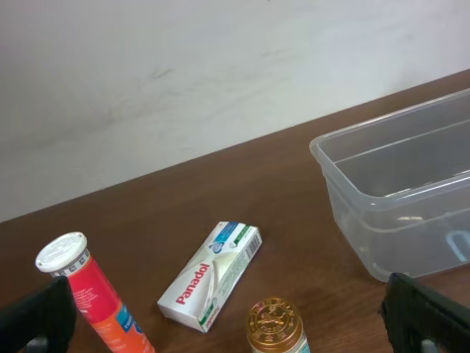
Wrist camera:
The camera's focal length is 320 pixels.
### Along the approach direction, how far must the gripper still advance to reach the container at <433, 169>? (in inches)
10.0 inches

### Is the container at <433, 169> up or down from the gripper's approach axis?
down

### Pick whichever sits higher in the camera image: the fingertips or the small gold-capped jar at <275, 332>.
the fingertips

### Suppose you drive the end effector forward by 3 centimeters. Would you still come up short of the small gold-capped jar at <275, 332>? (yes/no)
yes

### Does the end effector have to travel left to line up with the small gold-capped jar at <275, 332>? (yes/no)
no

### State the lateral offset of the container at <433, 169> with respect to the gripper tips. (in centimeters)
22.6 centimeters to the right

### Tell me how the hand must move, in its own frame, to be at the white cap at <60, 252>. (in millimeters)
108 millimeters to the left, 58 millimeters down, 89 millimeters forward

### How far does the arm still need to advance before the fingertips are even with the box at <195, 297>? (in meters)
0.142 meters

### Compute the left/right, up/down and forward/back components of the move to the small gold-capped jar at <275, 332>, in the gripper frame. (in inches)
1.1 inches to the right, 4.3 inches down, 2.8 inches forward

